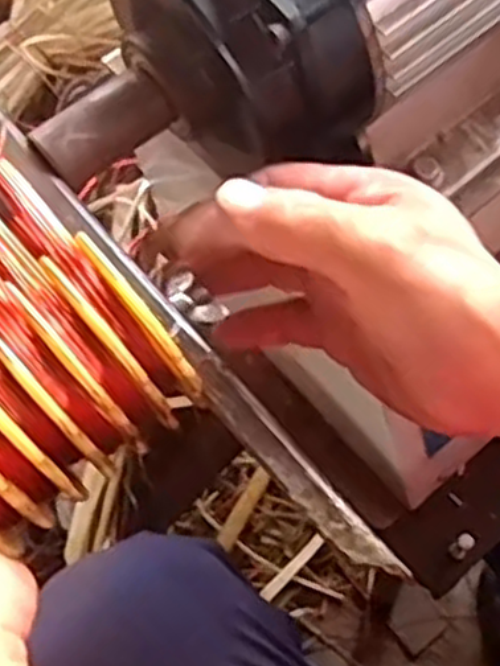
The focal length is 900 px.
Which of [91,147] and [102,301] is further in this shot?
[91,147]

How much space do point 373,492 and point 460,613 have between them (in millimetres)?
588

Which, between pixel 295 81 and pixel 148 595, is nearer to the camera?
pixel 295 81

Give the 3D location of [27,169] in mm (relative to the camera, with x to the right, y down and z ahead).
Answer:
(-83, -61, 346)

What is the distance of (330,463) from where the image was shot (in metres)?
0.58

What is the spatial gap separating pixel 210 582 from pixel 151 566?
3.5 cm

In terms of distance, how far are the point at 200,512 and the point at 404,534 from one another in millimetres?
586

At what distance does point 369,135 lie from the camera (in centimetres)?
40.8

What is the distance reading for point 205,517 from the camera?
112.0cm

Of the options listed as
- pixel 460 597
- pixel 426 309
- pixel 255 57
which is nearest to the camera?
pixel 426 309

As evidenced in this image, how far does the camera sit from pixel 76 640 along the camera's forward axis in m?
0.45

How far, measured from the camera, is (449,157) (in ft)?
1.37

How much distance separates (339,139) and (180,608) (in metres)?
0.25

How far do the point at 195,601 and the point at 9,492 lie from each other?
0.697 feet

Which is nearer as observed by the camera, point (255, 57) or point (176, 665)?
point (255, 57)

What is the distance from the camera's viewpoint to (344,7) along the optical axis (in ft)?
1.08

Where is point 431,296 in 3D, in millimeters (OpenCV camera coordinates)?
(58, -12, 283)

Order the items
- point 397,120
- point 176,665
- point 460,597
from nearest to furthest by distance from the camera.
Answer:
point 397,120 → point 176,665 → point 460,597

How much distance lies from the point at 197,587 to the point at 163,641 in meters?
0.04

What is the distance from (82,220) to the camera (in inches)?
13.60

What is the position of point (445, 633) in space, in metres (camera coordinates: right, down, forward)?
(0.237, 0.365, 1.083)

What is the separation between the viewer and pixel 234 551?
1102 millimetres

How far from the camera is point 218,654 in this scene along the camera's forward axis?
0.47 metres
